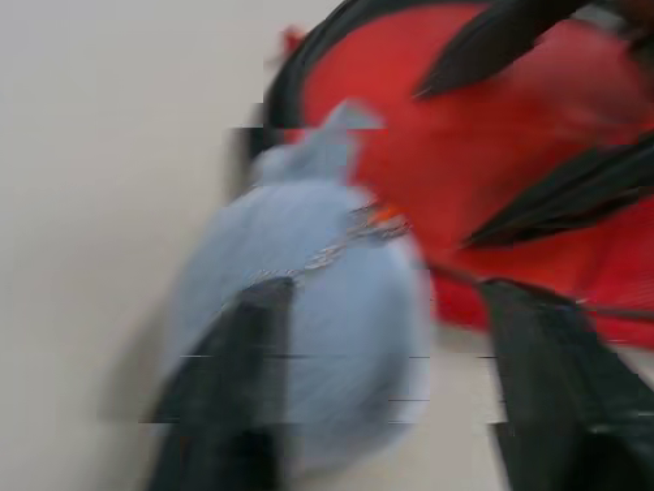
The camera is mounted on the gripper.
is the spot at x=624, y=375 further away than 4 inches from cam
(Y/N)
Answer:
N.
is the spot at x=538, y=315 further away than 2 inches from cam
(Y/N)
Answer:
Y.
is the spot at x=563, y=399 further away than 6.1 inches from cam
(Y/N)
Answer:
N.
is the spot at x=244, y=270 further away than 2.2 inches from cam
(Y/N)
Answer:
Y.
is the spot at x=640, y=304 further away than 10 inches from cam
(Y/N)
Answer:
N.
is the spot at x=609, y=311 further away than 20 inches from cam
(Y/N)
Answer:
N.
